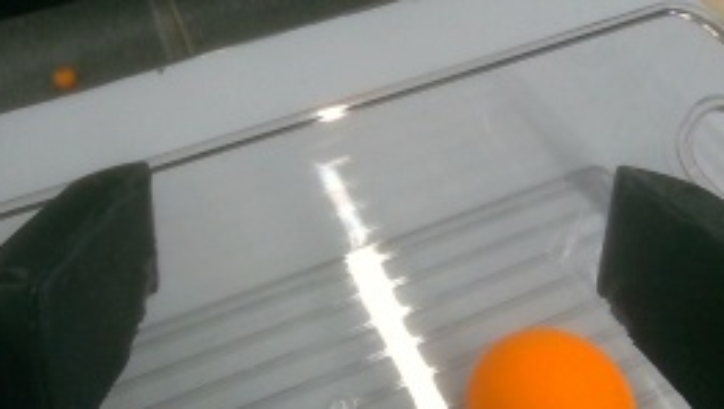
The point at (103, 53) vs the point at (233, 161): is the first one nearer the camera? no
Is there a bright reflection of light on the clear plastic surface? Yes, a bright white streak
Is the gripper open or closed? The gripper is open, with a wide gap between its two dark fingers.
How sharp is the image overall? Somewhat blurry and grainy
